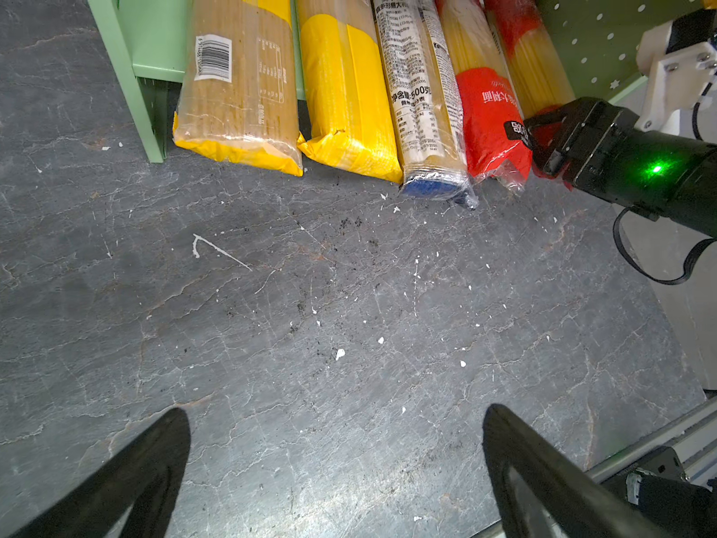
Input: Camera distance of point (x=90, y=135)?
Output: 0.292 m
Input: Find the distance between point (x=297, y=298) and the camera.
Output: 0.329 m
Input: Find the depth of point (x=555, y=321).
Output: 0.470 m
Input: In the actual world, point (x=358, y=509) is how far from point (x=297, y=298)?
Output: 0.197 m
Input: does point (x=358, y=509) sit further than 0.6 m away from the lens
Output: No
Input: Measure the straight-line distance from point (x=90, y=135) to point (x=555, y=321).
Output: 0.633 m
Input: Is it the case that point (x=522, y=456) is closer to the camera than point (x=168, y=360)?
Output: Yes
